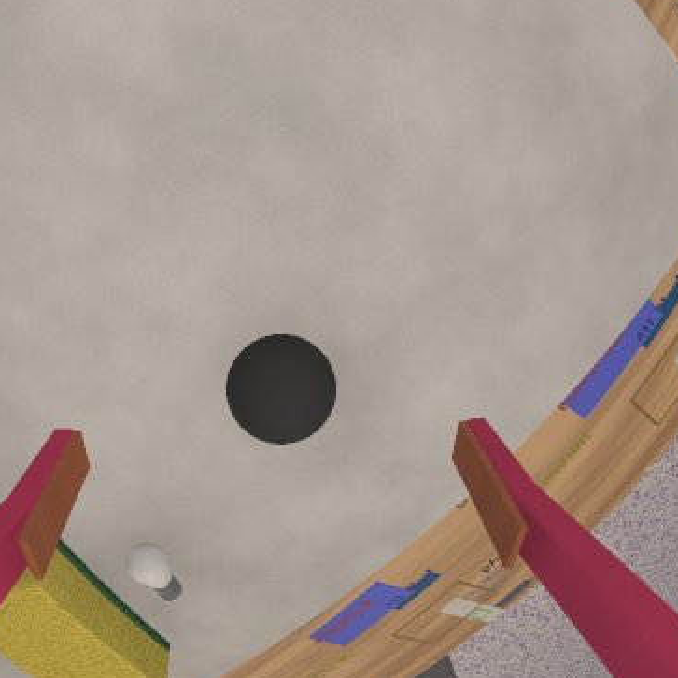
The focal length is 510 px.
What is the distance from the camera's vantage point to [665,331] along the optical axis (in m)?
0.224

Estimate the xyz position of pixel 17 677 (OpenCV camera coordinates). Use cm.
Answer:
(-22.7, 26.4, 27.1)

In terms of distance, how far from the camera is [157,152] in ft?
0.492

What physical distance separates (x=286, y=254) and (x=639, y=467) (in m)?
0.244

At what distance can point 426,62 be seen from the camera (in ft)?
0.502

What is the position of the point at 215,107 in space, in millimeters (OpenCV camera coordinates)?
(-38, -74, 147)

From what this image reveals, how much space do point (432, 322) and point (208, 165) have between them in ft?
0.331

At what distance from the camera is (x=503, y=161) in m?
0.173

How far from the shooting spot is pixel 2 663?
0.858ft

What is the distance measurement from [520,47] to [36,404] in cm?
23.2

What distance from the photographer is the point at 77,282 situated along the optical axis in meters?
0.163

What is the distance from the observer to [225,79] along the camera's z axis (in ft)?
0.473

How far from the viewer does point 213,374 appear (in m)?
0.187
